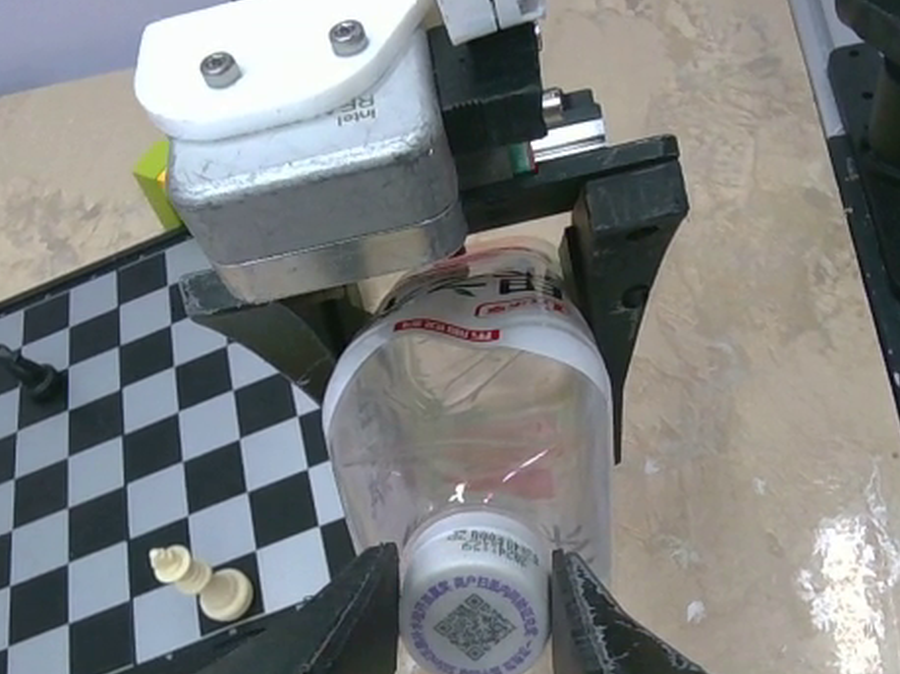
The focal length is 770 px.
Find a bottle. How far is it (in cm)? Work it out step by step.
Pixel: (470, 401)
Edge pixels: (345, 506), (610, 433)
Apparent size = √((610 − 345)² + (506 − 433)²) = 275 px
True size ≈ 6.8 cm
Distance from the camera = focal length × true size ÷ apparent size = 770 × 6.8 ÷ 275 = 19.0 cm
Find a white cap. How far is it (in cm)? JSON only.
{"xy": [474, 606], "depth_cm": 13.9}
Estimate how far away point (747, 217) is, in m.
0.455
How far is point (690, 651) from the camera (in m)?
0.345
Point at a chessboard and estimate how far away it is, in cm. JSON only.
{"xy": [24, 608], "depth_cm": 40.8}
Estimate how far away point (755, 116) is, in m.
0.492
